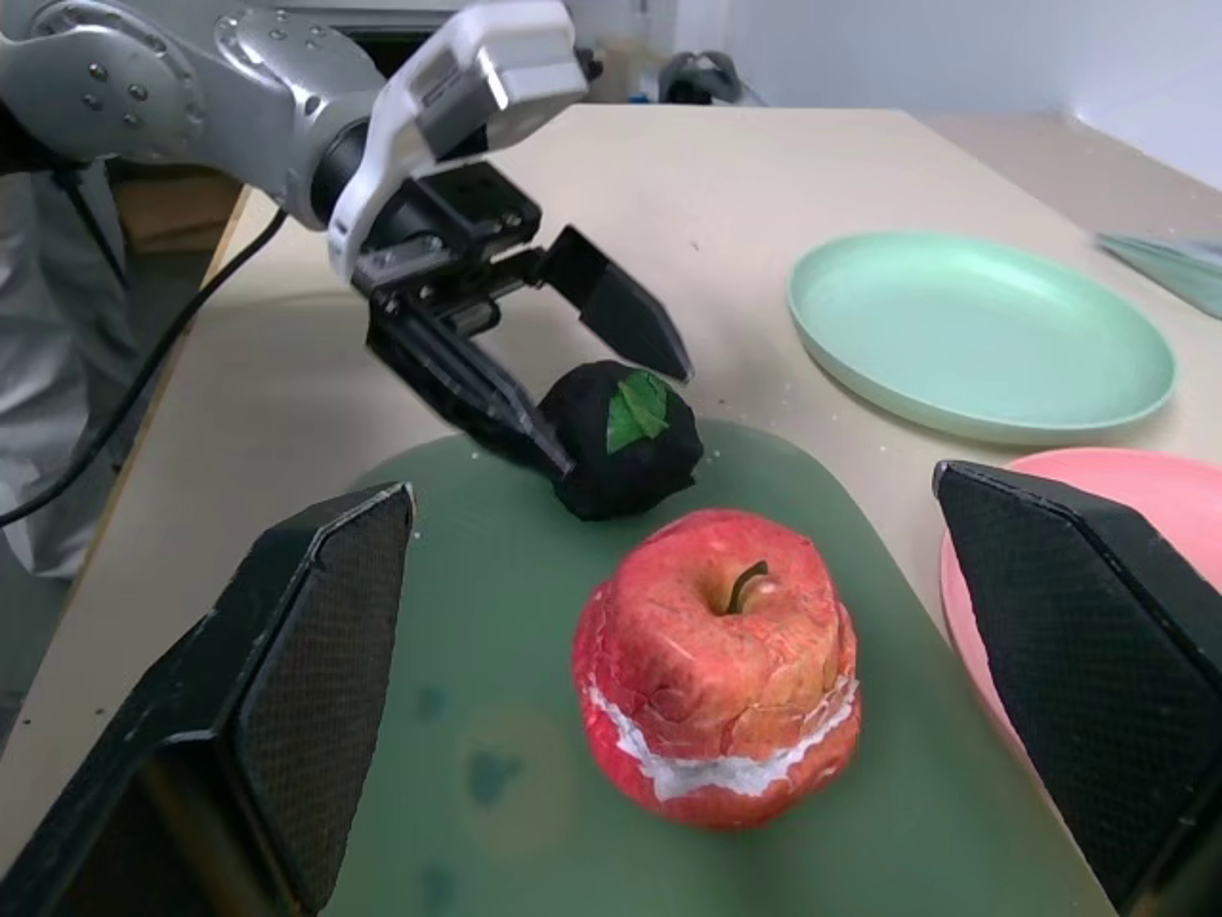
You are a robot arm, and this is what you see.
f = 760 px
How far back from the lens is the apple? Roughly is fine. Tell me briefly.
The apple sits about 17 cm away.

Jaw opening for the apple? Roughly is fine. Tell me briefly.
Maybe 7 cm.

